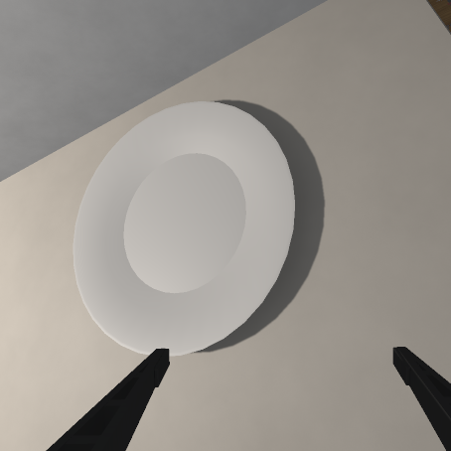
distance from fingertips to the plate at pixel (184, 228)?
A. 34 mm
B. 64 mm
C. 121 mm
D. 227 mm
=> D
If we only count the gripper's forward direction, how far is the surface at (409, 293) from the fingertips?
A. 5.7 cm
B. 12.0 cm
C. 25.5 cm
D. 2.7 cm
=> B
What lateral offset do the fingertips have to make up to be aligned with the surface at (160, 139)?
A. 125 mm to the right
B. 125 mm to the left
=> B
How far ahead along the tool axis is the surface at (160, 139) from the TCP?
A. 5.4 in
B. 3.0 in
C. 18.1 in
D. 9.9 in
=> D
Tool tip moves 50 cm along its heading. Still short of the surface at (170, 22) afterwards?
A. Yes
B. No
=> B
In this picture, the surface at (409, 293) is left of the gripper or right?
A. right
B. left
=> A
